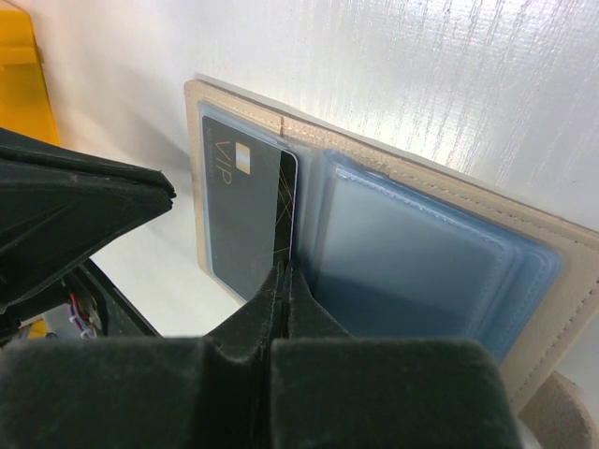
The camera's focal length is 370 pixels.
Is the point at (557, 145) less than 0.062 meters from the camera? no
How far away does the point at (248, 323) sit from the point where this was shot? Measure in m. 0.089 meters
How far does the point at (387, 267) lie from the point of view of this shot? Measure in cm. 11.1 centimeters
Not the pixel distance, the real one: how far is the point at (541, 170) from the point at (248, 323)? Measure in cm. 7.8 centimeters
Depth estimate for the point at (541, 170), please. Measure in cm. 8.4 centimeters
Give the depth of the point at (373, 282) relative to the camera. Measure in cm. 11.6 centimeters
